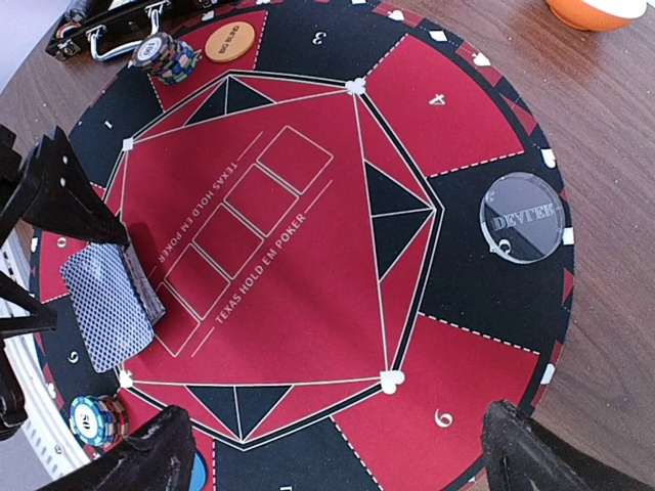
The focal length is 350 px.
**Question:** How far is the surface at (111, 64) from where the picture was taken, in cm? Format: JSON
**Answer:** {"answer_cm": 30.2}

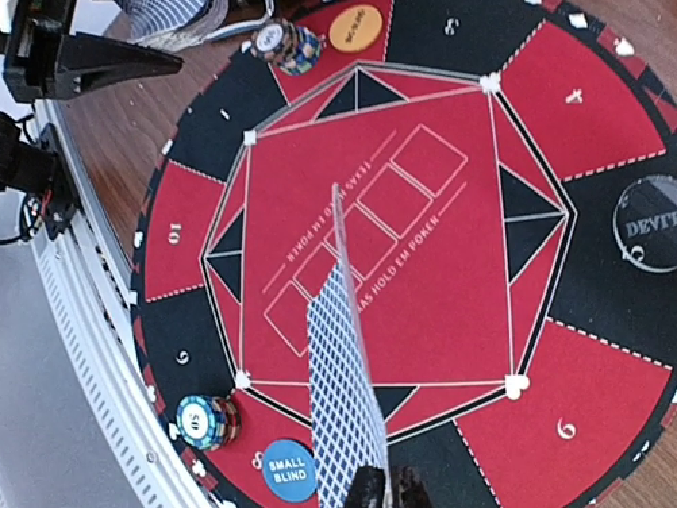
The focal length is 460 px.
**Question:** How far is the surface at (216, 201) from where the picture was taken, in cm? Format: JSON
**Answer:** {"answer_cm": 39.0}

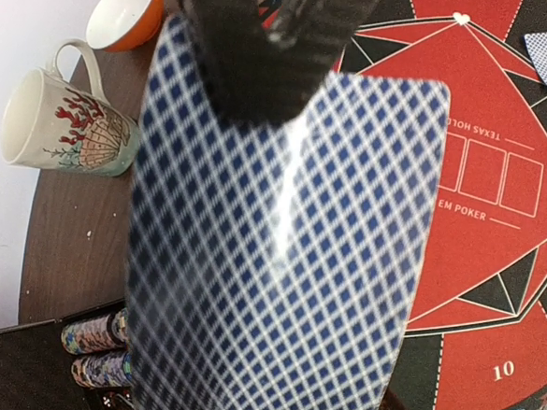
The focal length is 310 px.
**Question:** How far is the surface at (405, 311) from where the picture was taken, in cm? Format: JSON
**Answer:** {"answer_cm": 5.4}

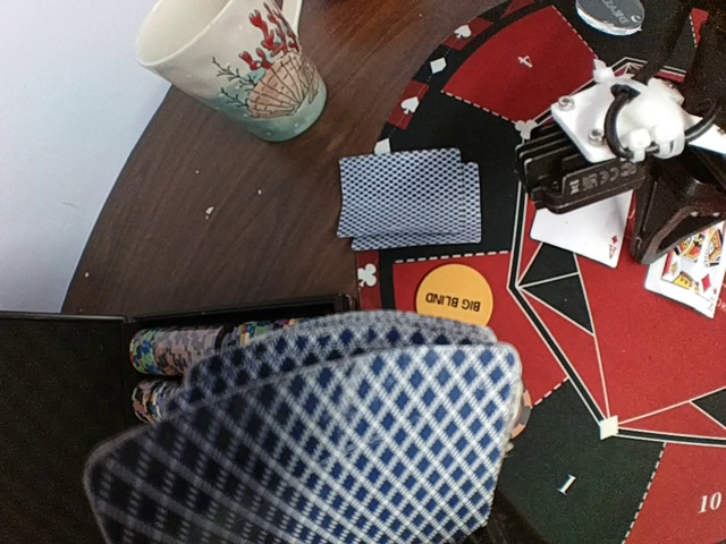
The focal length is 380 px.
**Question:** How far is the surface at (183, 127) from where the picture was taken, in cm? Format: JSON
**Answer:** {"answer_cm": 34.3}

